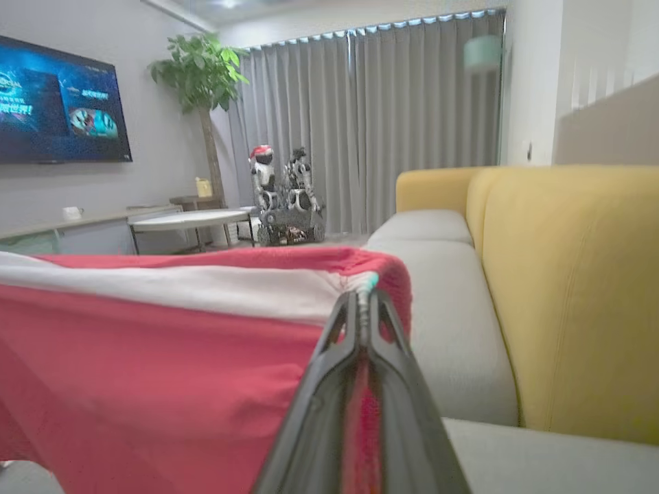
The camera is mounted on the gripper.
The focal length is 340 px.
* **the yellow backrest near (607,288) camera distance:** 0.41 meters
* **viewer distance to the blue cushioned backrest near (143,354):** No blue cushioned backrest in view
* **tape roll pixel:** Not visible
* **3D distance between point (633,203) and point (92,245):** 2.72 meters
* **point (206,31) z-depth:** 3.77 meters
